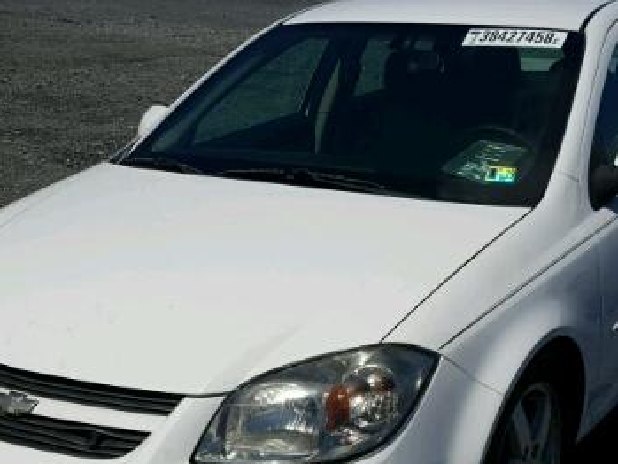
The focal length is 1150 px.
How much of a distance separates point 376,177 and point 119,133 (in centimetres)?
697

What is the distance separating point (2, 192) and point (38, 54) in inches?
324

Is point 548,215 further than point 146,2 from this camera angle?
No

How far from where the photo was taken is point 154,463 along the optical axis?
254cm

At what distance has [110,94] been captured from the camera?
12456 millimetres

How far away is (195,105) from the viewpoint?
431 cm

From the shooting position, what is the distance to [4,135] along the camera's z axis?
9.81 meters

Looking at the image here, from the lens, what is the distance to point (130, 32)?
764 inches

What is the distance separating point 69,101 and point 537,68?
8.66m

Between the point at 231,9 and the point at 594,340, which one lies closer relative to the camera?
the point at 594,340

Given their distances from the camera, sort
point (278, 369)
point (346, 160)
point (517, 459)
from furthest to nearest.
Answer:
point (346, 160)
point (517, 459)
point (278, 369)

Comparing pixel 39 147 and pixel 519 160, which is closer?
pixel 519 160

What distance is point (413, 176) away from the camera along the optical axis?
355 centimetres

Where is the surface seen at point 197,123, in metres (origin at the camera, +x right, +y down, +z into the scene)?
(-0.40, -0.39, 4.21)

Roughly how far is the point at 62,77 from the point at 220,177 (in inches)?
403

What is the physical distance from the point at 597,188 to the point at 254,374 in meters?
1.43

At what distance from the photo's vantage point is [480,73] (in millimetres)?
3855

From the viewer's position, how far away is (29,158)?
8.94 meters

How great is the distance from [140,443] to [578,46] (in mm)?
2095

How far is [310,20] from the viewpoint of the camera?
4525mm

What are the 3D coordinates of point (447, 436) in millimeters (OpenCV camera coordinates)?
(325, 481, 2690)

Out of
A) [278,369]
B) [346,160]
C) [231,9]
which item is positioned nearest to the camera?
[278,369]

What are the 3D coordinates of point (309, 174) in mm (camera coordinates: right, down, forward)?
(1, -181, 3658)
